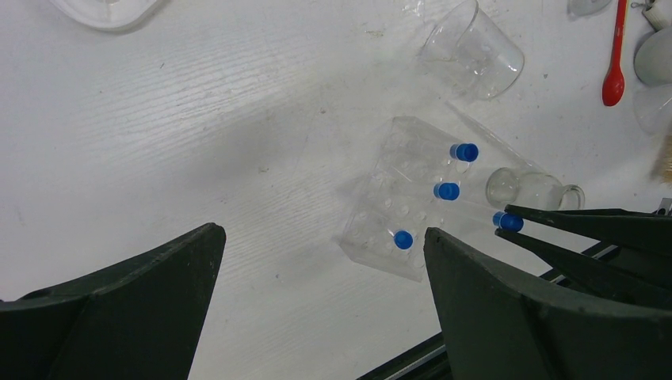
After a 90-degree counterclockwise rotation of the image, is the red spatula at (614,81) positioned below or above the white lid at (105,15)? above
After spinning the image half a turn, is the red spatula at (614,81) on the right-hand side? no
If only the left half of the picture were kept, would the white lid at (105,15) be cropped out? no
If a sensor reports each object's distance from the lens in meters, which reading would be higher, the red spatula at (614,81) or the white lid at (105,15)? the red spatula
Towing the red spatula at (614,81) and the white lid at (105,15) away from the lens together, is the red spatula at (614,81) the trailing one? no
